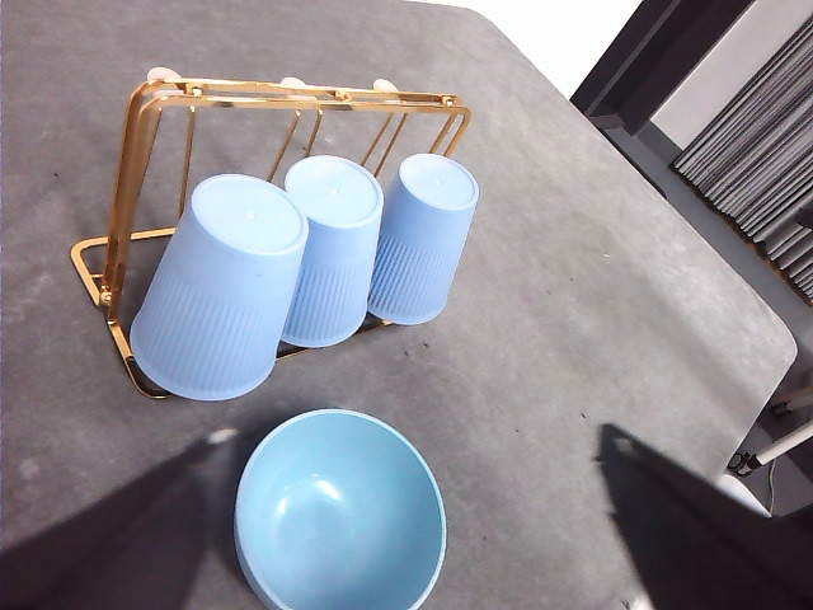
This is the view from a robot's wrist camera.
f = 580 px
Splitting the image down the middle, would the left piece hold less or more of the blue ribbed cup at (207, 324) than the right piece?
Answer: more
Splitting the image down the middle and listing items per half, on which half's list, left or right, does the blue ribbed cup appear?
Answer: left
